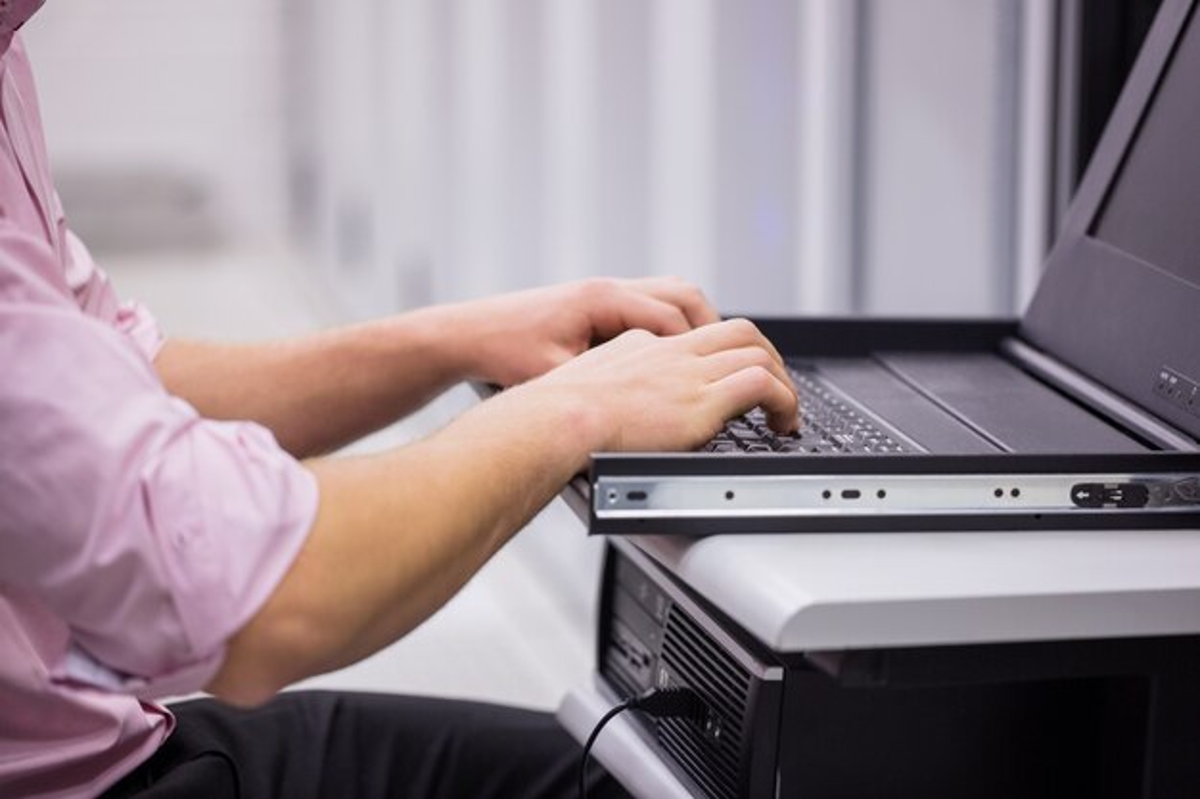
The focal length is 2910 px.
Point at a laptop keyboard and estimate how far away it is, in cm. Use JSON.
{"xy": [813, 428], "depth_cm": 178.0}
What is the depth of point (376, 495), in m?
1.56
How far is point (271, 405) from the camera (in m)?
2.10
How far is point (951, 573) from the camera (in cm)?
153.7
